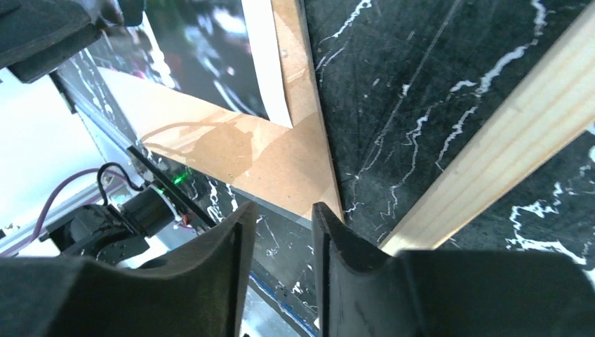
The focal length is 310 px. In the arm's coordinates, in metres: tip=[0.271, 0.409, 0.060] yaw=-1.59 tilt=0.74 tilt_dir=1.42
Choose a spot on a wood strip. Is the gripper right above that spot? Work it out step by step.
Wood strip: at (544, 115)
Spot straight below the gripper: (325, 169)
Error right in the picture ≈ 0.072 m
Error up in the picture ≈ 0.066 m
Picture right, in the arm's axes = (cos(yaw), sin(yaw)) = (cos(-1.59), sin(-1.59)) = (-0.019, -1.000)
Picture up, in the arm's axes = (-sin(yaw), cos(yaw)) = (1.000, -0.019)
Move = error right × picture right + error up × picture up = 0.072 × (-0.019, -1.000) + 0.066 × (1.000, -0.019) = (0.065, -0.073) m
Goal = tip + move = (0.271, 0.409) + (0.065, -0.073) = (0.336, 0.336) m
Length of the move = √(0.065² + (-0.073)²) = 0.098 m
Lined up (within 0.02 m)? 0.098 ≥ 0.02, so no
